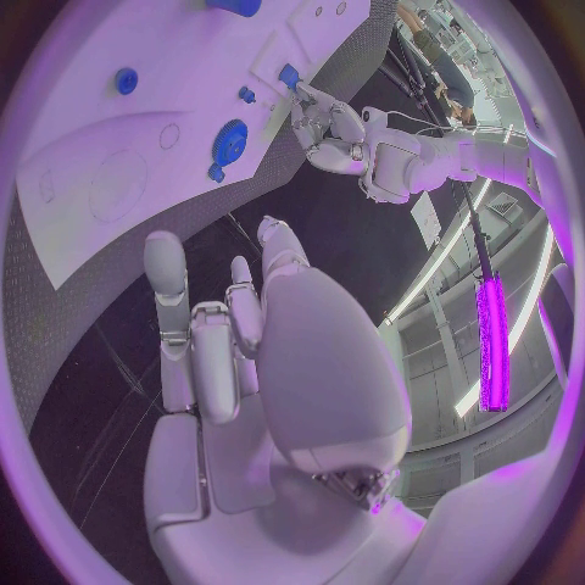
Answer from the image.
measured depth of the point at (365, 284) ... 1.110 meters
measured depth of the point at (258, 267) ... 0.945 meters
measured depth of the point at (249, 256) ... 0.943 meters
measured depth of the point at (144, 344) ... 0.480 meters
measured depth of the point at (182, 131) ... 0.116 meters
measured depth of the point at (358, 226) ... 1.018 meters
